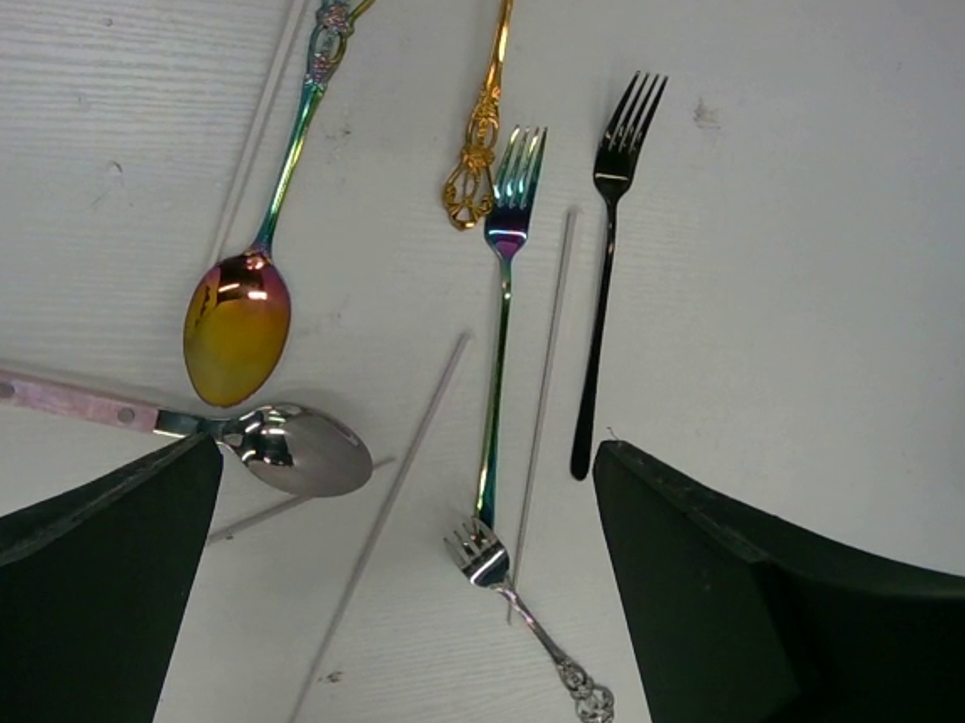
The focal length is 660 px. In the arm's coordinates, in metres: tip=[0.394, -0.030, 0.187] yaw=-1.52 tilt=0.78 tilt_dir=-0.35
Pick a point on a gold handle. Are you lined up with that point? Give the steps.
Gold handle: at (481, 150)
Going straight down, the gripper lands at: (294, 352)
Error right in the picture ≈ 0.087 m
Error up in the picture ≈ 0.093 m
Picture right, in the arm's axes = (cos(yaw), sin(yaw)) = (cos(-1.52), sin(-1.52)) = (0.051, -0.999)
Picture up, in the arm's axes = (-sin(yaw), cos(yaw)) = (0.999, 0.051)
Move = error right × picture right + error up × picture up = 0.087 × (0.051, -0.999) + 0.093 × (0.999, 0.051) = (0.097, -0.082) m
Target = tip + move = (0.394, -0.030) + (0.097, -0.082) = (0.491, -0.112) m
Distance to move = √(0.097² + (-0.082)²) = 0.127 m
Lined up (within 0.02 m)? 0.127 ≥ 0.02, so no
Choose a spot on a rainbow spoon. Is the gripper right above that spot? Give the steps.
Rainbow spoon: at (239, 323)
Going straight down, the gripper lands at: (294, 352)
Error right in the picture ≈ -0.025 m
Error up in the picture ≈ 0.017 m
Picture right, in the arm's axes = (cos(yaw), sin(yaw)) = (cos(-1.52), sin(-1.52)) = (0.051, -0.999)
Picture up, in the arm's axes = (-sin(yaw), cos(yaw)) = (0.999, 0.051)
Move = error right × picture right + error up × picture up = -0.025 × (0.051, -0.999) + 0.017 × (0.999, 0.051) = (0.016, 0.026) m
Target = tip + move = (0.394, -0.030) + (0.016, 0.026) = (0.410, -0.004) m
Distance to move = √(0.016² + 0.026²) = 0.031 m
Lined up (within 0.02 m)? 0.031 ≥ 0.02, so no
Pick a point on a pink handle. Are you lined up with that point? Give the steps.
Pink handle: at (306, 451)
Going straight down, the gripper lands at: (294, 352)
Error right in the picture ≈ 0.002 m
Error up in the picture ≈ -0.043 m
Picture right, in the arm's axes = (cos(yaw), sin(yaw)) = (cos(-1.52), sin(-1.52)) = (0.051, -0.999)
Picture up, in the arm's axes = (-sin(yaw), cos(yaw)) = (0.999, 0.051)
Move = error right × picture right + error up × picture up = 0.002 × (0.051, -0.999) + (-0.043) × (0.999, 0.051) = (-0.043, -0.004) m
Target = tip + move = (0.394, -0.030) + (-0.043, -0.004) = (0.351, -0.034) m
Distance to move = √((-0.043)² + (-0.004)²) = 0.043 m
Lined up (within 0.02 m)? 0.043 ≥ 0.02, so no
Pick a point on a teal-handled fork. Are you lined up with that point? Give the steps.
Teal-handled fork: at (505, 300)
Going straight down, the gripper lands at: (294, 352)
Error right in the picture ≈ 0.104 m
Error up in the picture ≈ 0.023 m
Picture right, in the arm's axes = (cos(yaw), sin(yaw)) = (cos(-1.52), sin(-1.52)) = (0.051, -0.999)
Picture up, in the arm's axes = (-sin(yaw), cos(yaw)) = (0.999, 0.051)
Move = error right × picture right + error up × picture up = 0.104 × (0.051, -0.999) + 0.023 × (0.999, 0.051) = (0.028, -0.103) m
Target = tip + move = (0.394, -0.030) + (0.028, -0.103) = (0.422, -0.133) m
Distance to move = √(0.028² + (-0.103)²) = 0.107 m
Lined up (within 0.02 m)? 0.107 ≥ 0.02, so no
